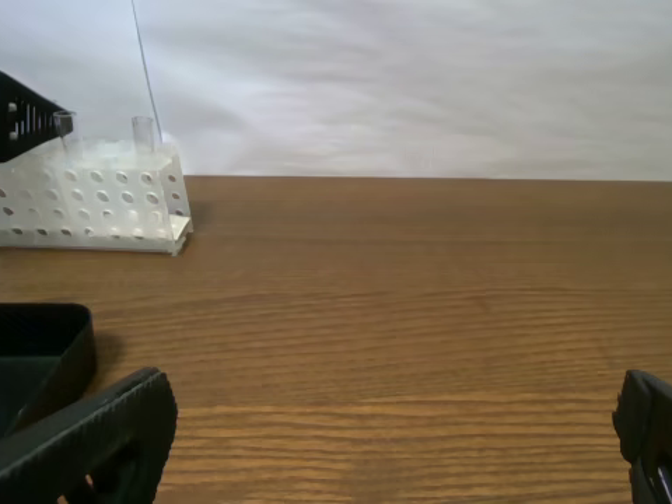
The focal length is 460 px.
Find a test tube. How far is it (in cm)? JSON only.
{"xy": [65, 118], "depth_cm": 39.3}
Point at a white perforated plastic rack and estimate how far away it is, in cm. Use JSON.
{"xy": [102, 200], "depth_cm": 41.7}
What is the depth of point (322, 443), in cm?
28.2
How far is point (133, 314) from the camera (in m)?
0.372
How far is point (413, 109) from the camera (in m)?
0.595
